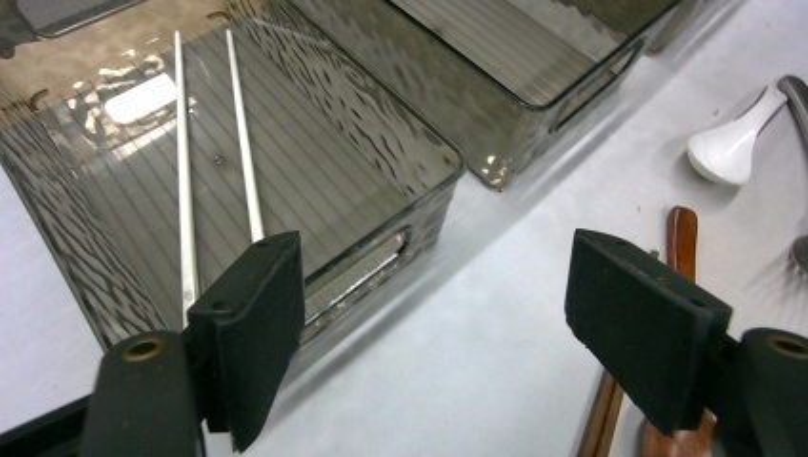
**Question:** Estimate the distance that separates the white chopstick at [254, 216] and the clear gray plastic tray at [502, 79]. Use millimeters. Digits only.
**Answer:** 202

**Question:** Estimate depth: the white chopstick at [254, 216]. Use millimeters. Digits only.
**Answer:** 243

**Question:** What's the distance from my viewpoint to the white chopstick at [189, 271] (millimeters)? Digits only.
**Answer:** 225

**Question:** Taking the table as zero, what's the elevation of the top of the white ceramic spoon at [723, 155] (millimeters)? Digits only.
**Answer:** 17

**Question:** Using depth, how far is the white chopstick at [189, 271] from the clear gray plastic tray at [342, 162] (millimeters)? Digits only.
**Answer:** 110

